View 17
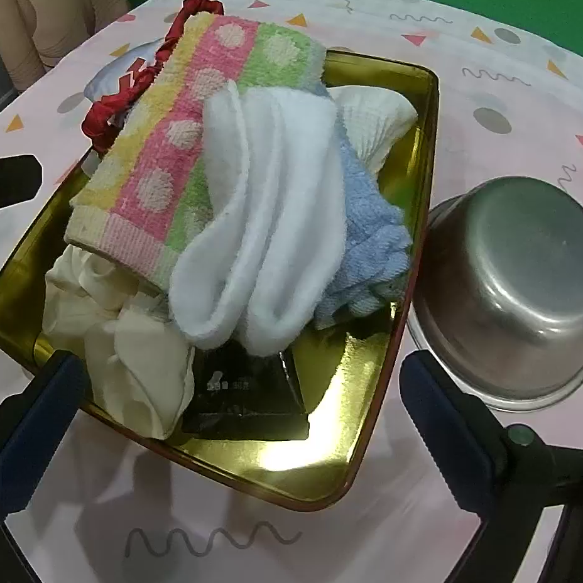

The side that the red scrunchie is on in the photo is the left.
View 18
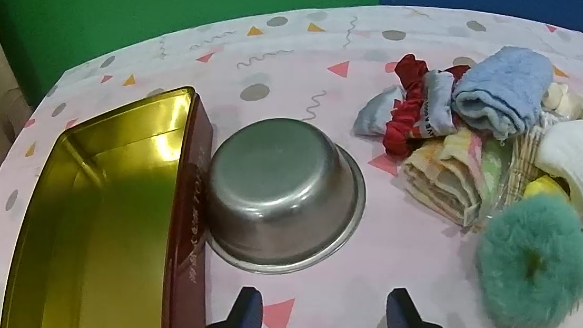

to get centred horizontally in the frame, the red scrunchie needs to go left.
